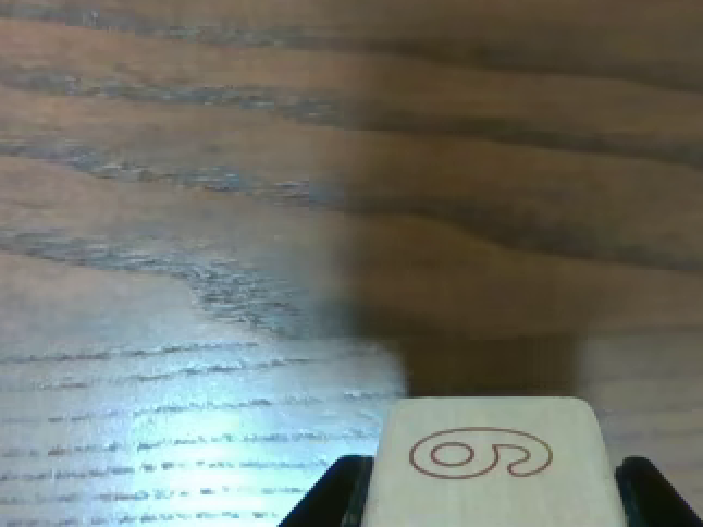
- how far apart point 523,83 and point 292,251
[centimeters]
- 4.6 cm.
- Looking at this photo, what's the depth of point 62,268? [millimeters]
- 124 mm.
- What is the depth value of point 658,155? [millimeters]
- 110 mm.
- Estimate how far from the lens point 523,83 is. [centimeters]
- 11.0 cm.
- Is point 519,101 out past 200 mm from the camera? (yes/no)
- No.
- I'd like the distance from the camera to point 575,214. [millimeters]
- 113 mm.
